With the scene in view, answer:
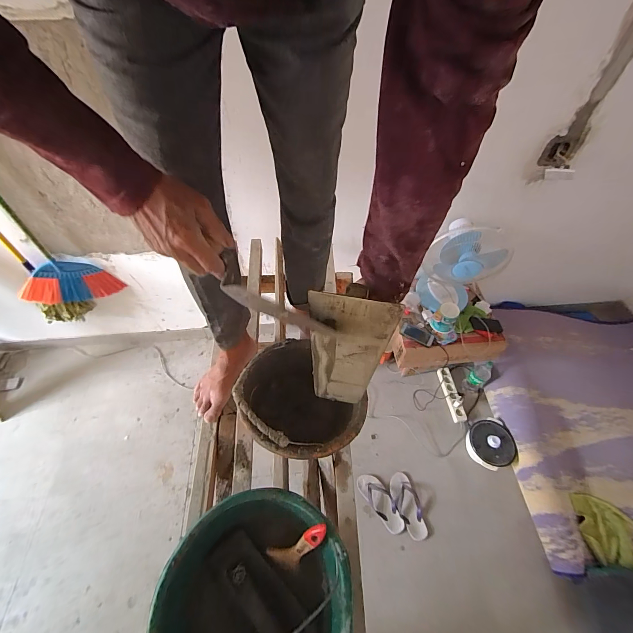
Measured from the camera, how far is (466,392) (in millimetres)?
1683

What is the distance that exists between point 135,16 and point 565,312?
2.374 m

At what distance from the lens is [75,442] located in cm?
142.9

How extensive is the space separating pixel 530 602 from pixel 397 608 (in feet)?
1.674

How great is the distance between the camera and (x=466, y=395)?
168.4 cm

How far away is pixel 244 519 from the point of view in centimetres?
54.0

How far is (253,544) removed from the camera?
0.516 metres

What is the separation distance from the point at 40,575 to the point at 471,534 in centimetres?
165.8

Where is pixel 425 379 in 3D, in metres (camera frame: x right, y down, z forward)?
(0.576, 0.334, 1.660)

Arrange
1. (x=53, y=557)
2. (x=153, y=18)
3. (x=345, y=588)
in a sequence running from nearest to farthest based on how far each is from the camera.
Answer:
(x=153, y=18), (x=345, y=588), (x=53, y=557)

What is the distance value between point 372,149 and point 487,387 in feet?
4.173

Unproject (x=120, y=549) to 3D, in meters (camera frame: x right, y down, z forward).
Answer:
(-0.753, 0.896, 1.209)

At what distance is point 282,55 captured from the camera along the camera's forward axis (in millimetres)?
422

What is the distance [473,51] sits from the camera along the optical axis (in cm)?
23.0

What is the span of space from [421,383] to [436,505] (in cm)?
55.0

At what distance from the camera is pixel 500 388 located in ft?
5.178

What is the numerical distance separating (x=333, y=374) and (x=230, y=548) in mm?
328

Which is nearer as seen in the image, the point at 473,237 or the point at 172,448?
the point at 473,237

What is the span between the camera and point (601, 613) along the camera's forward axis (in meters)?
1.154

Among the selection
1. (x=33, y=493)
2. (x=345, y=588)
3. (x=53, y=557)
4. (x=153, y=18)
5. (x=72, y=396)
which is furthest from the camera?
(x=72, y=396)

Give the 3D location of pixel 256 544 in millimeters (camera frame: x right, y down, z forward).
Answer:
(-99, 377, 521)

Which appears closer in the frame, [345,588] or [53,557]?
[345,588]

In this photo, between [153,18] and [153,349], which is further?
[153,349]
